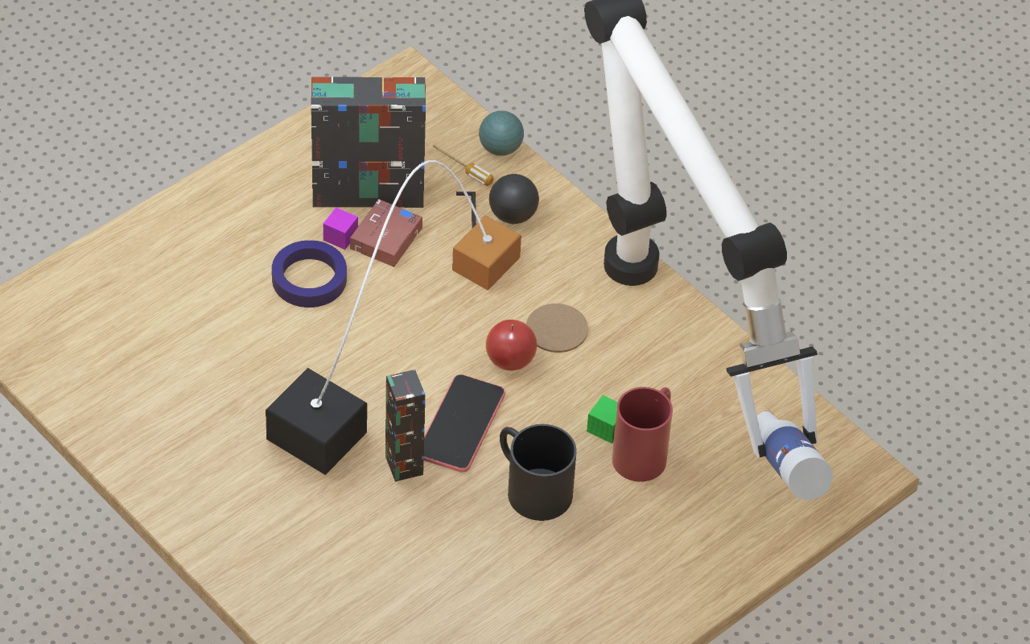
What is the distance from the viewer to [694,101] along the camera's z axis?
19.208ft

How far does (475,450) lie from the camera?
434.8cm

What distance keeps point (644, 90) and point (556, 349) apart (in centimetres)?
42.2

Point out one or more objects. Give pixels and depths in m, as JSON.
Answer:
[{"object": "coaster", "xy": [558, 327], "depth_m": 4.502}, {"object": "mug", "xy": [642, 433], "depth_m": 4.254}]

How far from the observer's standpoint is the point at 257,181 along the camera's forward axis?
466.6 cm

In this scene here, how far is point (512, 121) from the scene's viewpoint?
184.14 inches

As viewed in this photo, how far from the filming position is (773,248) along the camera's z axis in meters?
4.154

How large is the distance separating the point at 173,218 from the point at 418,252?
36.0 cm

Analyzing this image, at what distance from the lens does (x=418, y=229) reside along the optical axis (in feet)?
15.099

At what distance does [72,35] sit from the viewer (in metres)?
5.905

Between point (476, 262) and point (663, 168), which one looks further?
point (663, 168)

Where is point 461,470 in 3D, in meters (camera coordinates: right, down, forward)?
(-0.073, 0.202, 4.328)

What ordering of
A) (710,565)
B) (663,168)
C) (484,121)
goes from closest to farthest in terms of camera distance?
(710,565) → (484,121) → (663,168)

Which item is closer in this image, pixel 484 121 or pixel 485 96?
pixel 484 121

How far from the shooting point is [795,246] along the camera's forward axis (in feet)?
18.479

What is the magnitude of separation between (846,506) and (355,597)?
2.233 ft

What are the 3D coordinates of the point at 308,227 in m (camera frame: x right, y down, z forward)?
(-0.299, -0.137, 4.612)

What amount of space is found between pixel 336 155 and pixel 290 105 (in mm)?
1275
